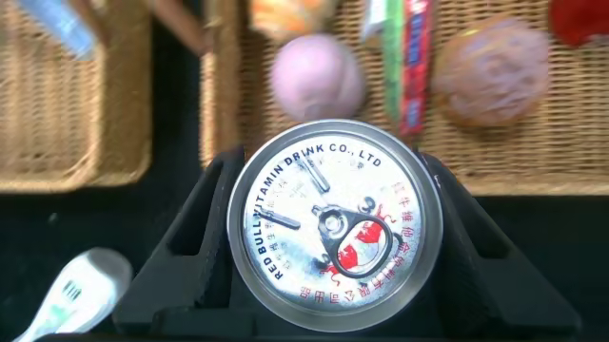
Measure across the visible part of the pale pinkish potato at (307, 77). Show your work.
Actual span ≈ 6.5 cm
Endpoints: (269, 81), (362, 72)
Apparent span = √((362 − 269)² + (81 − 72)²) = 93 px
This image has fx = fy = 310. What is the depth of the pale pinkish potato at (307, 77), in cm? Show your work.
Distance = focal length × actual span ÷ apparent span = 310 × 6.5 ÷ 93 = 21.7 cm
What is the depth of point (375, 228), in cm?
9.2
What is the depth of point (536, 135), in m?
0.253
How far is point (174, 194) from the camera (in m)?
0.264
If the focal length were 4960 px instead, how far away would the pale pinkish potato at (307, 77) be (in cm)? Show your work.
Distance = focal length × actual span ÷ apparent span = 4960 × 6.5 ÷ 93 = 346.7 cm
